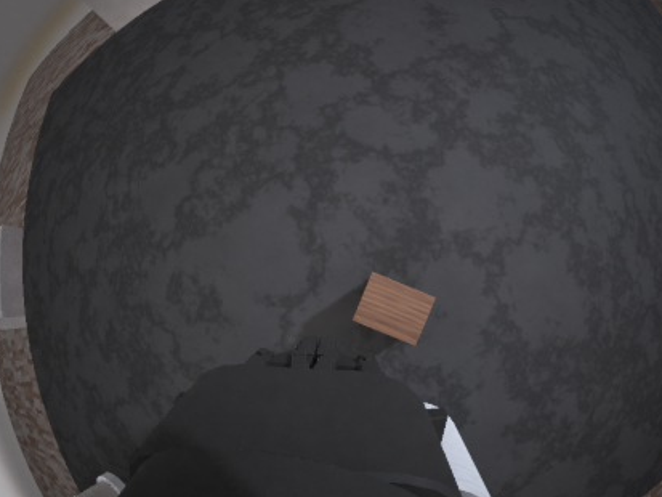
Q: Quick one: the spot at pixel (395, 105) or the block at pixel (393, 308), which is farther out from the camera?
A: The spot at pixel (395, 105)
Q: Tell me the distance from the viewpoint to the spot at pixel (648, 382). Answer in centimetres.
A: 15.6 centimetres
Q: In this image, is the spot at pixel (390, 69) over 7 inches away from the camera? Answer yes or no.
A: Yes
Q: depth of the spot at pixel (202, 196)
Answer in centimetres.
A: 27.3 centimetres
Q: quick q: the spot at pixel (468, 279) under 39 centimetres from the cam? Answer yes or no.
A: Yes
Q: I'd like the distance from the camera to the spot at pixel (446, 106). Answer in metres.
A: 0.242 metres
